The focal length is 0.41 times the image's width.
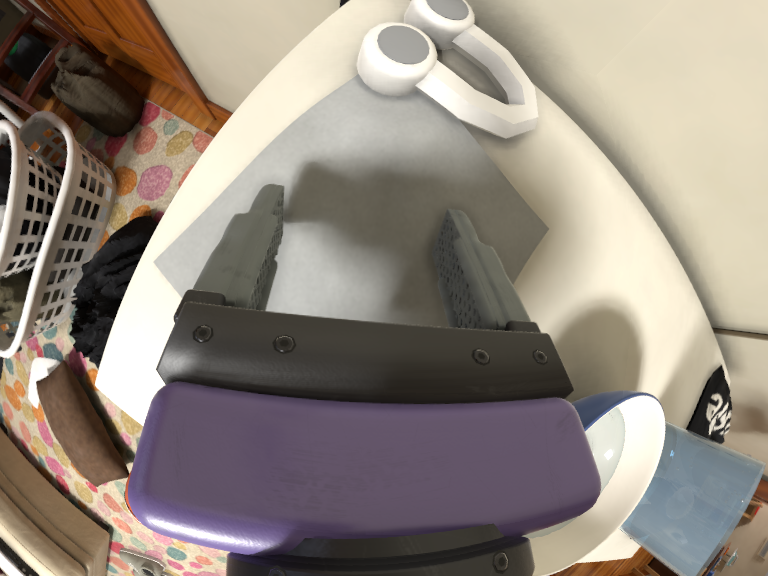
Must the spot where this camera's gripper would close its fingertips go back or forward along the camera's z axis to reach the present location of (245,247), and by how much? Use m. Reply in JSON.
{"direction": "back", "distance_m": 0.054}

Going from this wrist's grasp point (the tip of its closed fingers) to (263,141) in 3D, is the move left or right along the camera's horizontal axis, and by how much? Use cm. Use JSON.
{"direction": "left", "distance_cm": 5.9}

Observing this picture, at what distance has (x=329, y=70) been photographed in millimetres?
161

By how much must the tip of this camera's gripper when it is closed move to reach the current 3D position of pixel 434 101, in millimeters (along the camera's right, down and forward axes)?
(40, -79, 15)

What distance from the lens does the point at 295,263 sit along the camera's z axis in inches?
6.46

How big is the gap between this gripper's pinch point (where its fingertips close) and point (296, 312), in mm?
61

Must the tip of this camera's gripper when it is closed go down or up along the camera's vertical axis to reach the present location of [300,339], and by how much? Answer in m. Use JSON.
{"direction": "down", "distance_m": 0.043}

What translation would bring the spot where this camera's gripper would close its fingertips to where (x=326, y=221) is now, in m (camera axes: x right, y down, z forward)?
(-0.021, -0.003, 0.016)

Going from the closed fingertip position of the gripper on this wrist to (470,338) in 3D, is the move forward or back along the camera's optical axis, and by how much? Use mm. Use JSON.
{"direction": "back", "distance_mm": 77}

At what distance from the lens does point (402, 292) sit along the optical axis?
175mm

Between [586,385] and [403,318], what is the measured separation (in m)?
0.17

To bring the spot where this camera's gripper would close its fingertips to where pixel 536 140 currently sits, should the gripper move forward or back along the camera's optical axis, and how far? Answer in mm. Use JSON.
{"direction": "forward", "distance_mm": 39}

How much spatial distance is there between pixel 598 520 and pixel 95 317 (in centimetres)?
100.0

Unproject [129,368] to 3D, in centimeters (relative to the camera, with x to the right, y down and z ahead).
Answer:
(-16.0, 5.1, 14.8)

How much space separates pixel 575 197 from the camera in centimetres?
19.6

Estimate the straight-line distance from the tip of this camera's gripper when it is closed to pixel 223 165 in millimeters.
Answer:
90

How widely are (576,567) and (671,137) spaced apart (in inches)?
99.71

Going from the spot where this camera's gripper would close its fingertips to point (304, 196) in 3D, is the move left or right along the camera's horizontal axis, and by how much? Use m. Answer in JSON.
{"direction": "left", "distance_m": 0.033}

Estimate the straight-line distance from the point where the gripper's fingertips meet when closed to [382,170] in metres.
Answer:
0.04

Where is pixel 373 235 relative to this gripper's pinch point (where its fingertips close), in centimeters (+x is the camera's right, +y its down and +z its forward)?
(0.4, 0.4, 2.1)
